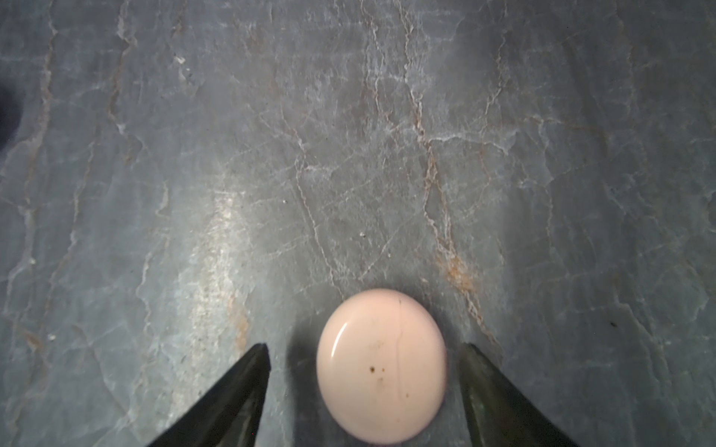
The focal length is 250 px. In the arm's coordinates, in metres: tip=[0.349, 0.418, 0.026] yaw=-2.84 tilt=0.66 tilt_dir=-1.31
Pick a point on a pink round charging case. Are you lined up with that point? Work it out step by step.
Pink round charging case: pixel (381, 371)
Spot straight below the gripper: (361, 360)
Error right in the image: about 0.007 m
Error up in the image: about -0.001 m
Image right, in the arm's axes = (cos(yaw), sin(yaw)) = (cos(-2.84), sin(-2.84)) = (-0.955, -0.297)
Image up, in the arm's axes = (-sin(yaw), cos(yaw)) = (0.297, -0.955)
Move = error right * image right + error up * image up = 0.007 * (-0.955, -0.297) + (-0.001) * (0.297, -0.955) = (-0.007, -0.001) m
Target = tip + move = (0.349, 0.418) + (-0.007, -0.001) = (0.342, 0.417) m
Distance to move = sqrt((-0.007)^2 + (-0.001)^2) = 0.007 m
Lined up (within 0.02 m)? 0.007 < 0.02, so yes
